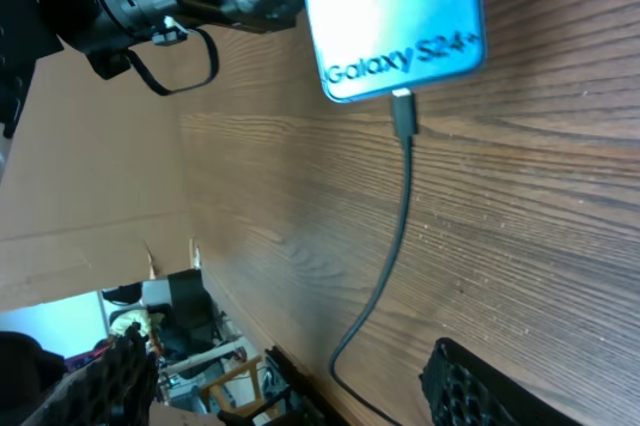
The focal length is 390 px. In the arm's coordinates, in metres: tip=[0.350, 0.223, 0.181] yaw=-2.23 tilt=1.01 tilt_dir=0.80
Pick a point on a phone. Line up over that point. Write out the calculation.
Phone: pixel (392, 43)
Where the gripper would land: (622, 218)
Error right in the picture ~ -0.075 m
Error up in the picture ~ 0.079 m
Picture right, in the arm's axes = (cos(yaw), sin(yaw)) = (cos(-2.23), sin(-2.23)) = (-0.612, -0.790)
Picture up, in the arm's axes = (-sin(yaw), cos(yaw)) = (0.790, -0.612)
Move = error right * picture right + error up * picture up = -0.075 * (-0.612, -0.790) + 0.079 * (0.790, -0.612) = (0.108, 0.011) m
Target = tip + move = (0.350, 0.223) + (0.108, 0.011) = (0.458, 0.234) m
Distance to move = sqrt(0.108**2 + 0.011**2) = 0.109 m
Lined up already (within 0.02 m)? 0.109 >= 0.02, so no
